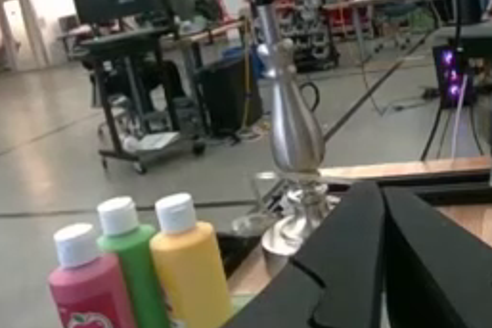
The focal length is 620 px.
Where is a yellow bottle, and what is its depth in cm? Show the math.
Position in the image: (184, 246)
Edge pixels: (157, 273), (219, 258)
Size in pixels = √((219 − 157)² + (273 − 258)²) = 64 px
Actual size ≈ 4.6 cm
Depth = focal length × actual size / size in pixels = 620 × 4.6 / 64 = 44.6 cm
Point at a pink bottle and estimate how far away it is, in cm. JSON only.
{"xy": [90, 294], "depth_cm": 42.4}
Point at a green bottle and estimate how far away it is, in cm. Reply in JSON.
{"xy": [123, 240], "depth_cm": 44.7}
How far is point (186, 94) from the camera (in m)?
3.770
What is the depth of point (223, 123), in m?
3.725
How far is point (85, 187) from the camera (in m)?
3.355
